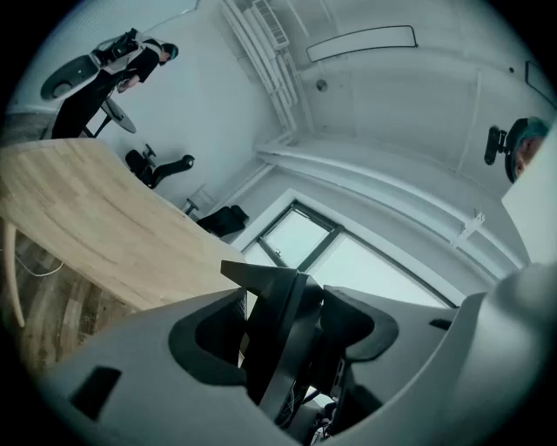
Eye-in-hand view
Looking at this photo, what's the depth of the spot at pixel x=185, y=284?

0.389 meters

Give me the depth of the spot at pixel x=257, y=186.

2.476 meters

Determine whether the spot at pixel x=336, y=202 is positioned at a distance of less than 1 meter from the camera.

No

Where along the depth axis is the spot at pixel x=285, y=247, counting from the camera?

1.903 meters

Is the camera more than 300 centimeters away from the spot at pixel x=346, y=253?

No

